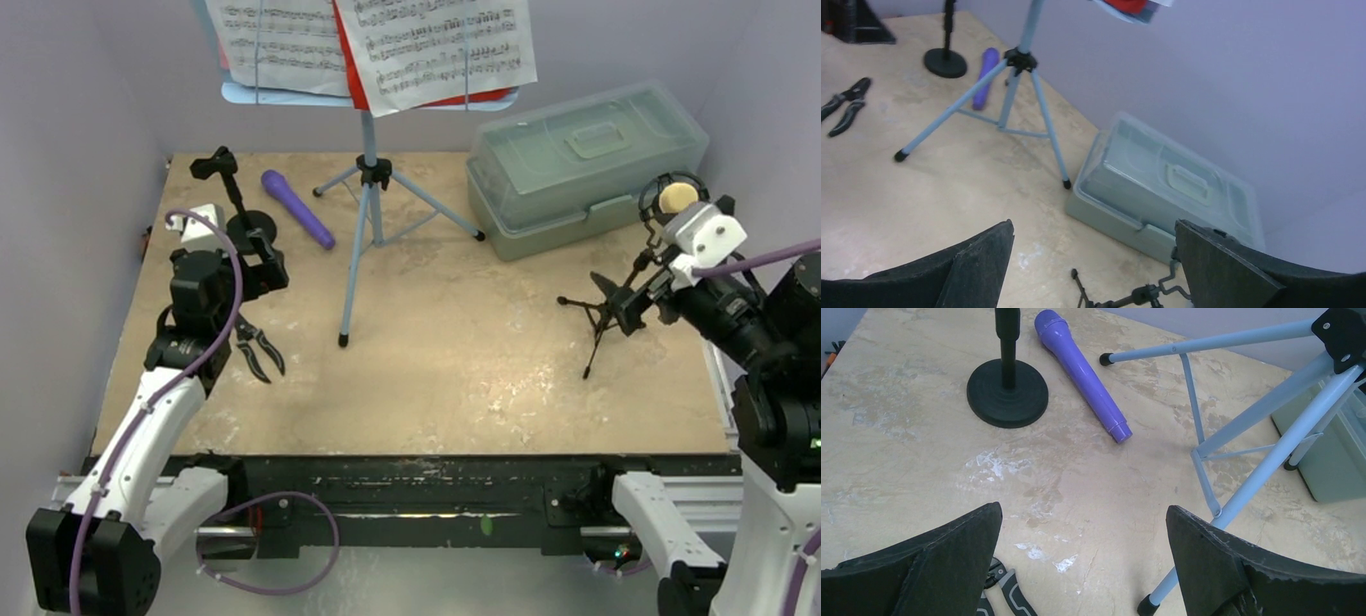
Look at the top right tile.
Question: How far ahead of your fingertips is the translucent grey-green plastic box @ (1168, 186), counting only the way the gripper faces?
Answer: 288 mm.

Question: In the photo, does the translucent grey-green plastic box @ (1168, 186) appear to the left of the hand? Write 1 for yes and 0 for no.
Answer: 0

